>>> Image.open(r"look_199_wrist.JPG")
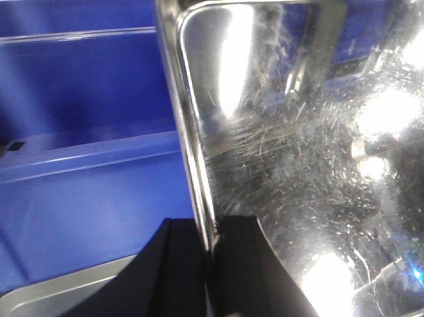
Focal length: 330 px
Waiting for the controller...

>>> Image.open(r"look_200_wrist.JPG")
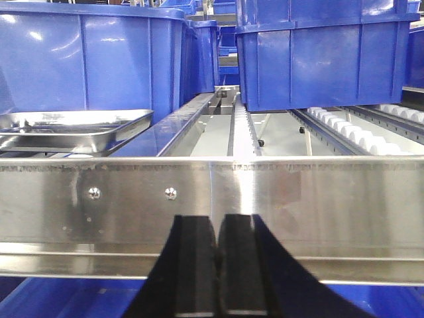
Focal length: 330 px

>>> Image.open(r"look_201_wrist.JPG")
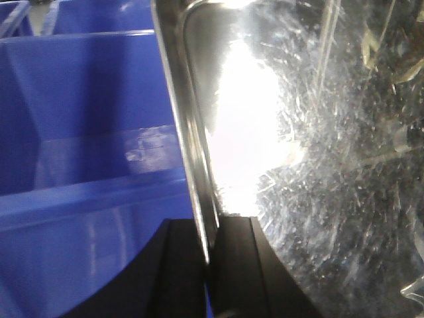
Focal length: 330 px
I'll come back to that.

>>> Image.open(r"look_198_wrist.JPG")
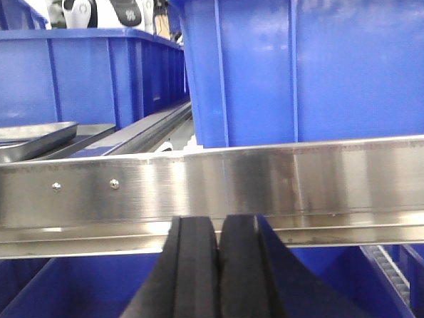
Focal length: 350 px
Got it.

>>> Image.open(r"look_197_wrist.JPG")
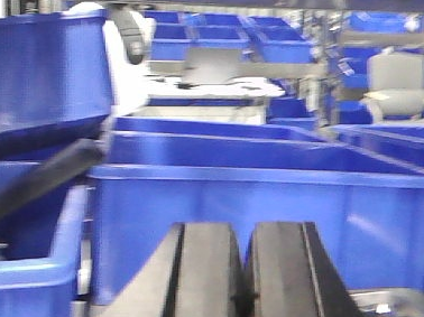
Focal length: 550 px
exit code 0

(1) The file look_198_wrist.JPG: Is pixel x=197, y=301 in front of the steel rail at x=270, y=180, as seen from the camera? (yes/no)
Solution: yes
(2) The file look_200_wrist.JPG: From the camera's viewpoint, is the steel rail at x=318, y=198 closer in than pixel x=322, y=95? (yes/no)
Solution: yes
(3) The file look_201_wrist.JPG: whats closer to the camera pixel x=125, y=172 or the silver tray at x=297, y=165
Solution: That's the silver tray at x=297, y=165.
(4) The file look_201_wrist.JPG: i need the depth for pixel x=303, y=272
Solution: That's 166 millimetres.
